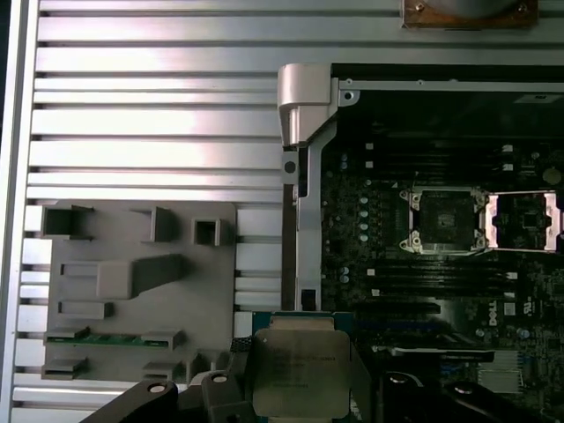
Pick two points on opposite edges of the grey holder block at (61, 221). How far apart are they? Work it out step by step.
Physical span ≈ 4.5 cm
Endpoints: (42, 221), (84, 223)
Span in the image = sqrt((84 - 42)^2 + (223 - 221)^2) = 42 px
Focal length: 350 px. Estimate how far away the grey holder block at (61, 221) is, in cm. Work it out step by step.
Distance from the camera = focal length * physical span / span in the image = 350 * 4.5 / 42 = 37.5 cm
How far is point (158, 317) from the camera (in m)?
0.40
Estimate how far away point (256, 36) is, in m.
0.43
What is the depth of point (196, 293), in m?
0.40
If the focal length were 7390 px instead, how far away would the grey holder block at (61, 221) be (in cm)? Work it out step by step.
Distance from the camera = focal length * physical span / span in the image = 7390 * 4.5 / 42 = 791.8 cm
